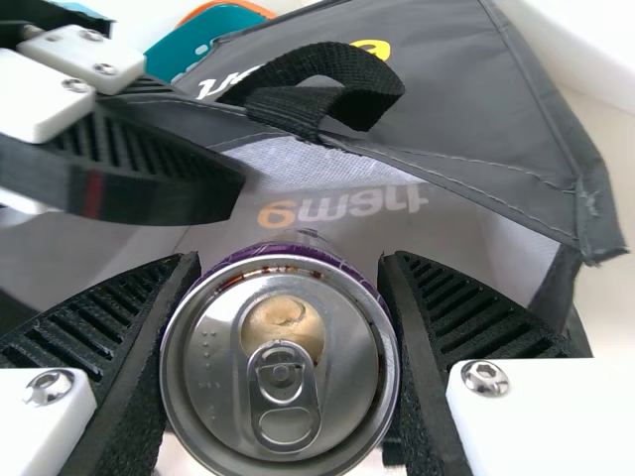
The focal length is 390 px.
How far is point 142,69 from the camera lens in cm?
16.9

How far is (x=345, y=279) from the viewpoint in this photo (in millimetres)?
90

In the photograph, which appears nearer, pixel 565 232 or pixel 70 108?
pixel 565 232

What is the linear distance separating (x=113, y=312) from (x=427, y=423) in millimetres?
70

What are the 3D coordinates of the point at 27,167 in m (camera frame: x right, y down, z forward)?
(-0.091, -0.022, 0.121)

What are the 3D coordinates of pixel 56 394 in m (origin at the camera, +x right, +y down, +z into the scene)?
(-0.042, 0.025, 0.061)

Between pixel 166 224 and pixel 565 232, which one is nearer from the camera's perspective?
pixel 565 232

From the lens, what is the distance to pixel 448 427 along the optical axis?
6.1 cm

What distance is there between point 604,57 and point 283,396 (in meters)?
0.414

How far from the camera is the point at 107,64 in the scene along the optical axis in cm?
15.2

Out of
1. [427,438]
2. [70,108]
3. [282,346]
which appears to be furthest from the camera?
[70,108]

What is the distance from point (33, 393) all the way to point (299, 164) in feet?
0.391

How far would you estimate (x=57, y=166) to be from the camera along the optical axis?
0.120 meters

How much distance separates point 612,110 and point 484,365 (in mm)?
418

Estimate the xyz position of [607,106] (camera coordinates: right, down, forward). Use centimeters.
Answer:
(27.9, -12.6, 37.1)

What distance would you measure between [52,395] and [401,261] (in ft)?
0.278

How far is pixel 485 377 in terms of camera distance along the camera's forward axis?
0.065 metres

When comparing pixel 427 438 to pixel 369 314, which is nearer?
pixel 427 438

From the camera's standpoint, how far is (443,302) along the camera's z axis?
0.091 m

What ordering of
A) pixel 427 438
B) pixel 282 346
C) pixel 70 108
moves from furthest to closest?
pixel 70 108 → pixel 282 346 → pixel 427 438

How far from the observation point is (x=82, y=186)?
124 millimetres

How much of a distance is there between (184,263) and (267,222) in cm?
27.5

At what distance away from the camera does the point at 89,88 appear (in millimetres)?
136
